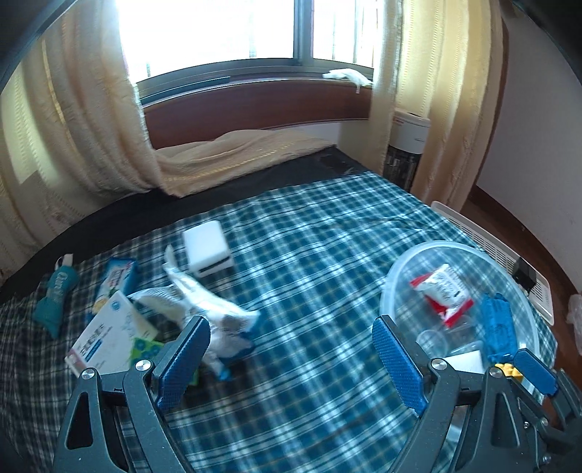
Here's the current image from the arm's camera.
Prompt: Of the two, the spot at <230, 380> and the spot at <448, 120>, which one is farther back?
Response: The spot at <448, 120>

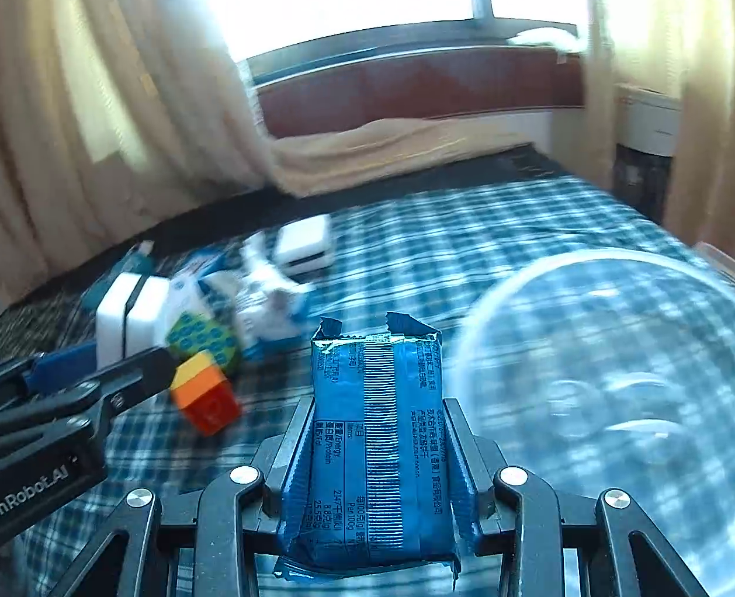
Prompt: Of the two, the spot at <545, 283> and the spot at <166, 274>, which one is farther back?
Response: The spot at <166, 274>

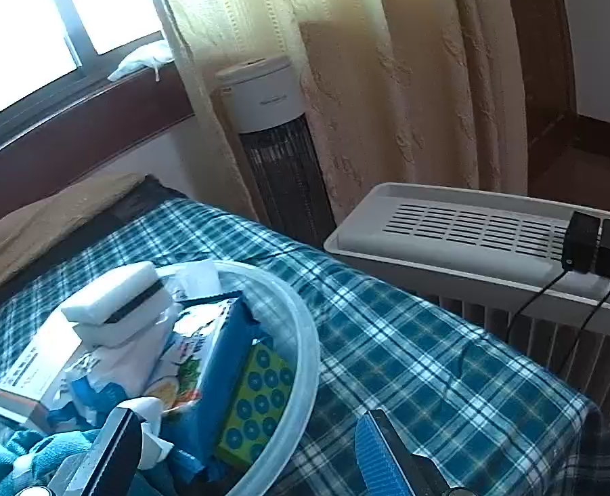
Prompt: Of the two, the spot at <267, 419> and the spot at <334, 316>, which one is farther back?
Response: The spot at <334, 316>

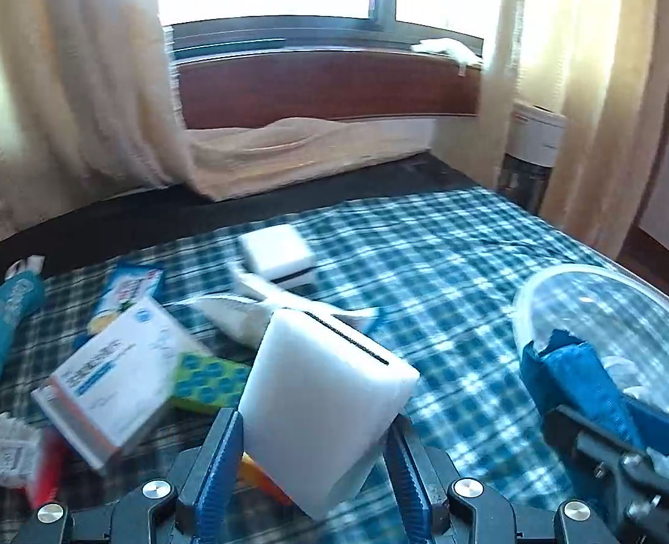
Prompt: Of the two, the spot at <630, 267> and the spot at <52, 162>, which one is farther back?
Response: The spot at <630, 267>

